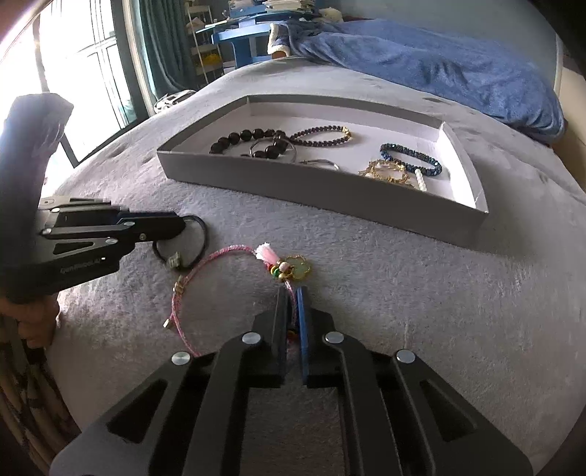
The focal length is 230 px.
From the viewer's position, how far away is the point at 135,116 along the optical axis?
147.3 centimetres

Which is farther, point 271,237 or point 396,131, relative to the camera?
point 396,131

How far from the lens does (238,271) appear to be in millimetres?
134

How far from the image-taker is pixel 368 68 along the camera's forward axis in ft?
2.24

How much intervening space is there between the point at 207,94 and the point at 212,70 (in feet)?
5.86

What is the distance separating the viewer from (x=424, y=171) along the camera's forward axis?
185 millimetres

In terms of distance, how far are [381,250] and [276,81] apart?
1.946 feet

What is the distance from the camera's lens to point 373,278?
0.410 feet

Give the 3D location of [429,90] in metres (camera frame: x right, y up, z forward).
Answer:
(0.537, 0.578, 0.603)

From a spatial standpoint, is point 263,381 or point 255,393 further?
point 255,393

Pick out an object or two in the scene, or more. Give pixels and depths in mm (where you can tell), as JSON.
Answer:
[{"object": "grey plush bed cover", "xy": [403, 278], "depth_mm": 123}, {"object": "shallow grey cardboard tray", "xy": [330, 198], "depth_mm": 153}, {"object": "gold clasp", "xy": [348, 133], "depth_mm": 238}, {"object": "blue beaded bracelet", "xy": [410, 157]}, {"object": "pale green clover charm", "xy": [298, 268], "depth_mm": 130}, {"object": "blue blanket", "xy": [421, 62]}]

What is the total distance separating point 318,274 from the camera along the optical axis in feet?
0.42

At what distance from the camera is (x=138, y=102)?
4.583ft

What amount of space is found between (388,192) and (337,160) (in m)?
0.09

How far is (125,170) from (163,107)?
59.36 inches

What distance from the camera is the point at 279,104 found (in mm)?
288

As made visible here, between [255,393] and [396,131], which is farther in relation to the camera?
[396,131]

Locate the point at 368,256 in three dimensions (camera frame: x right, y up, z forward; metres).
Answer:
(0.049, -0.010, 0.135)
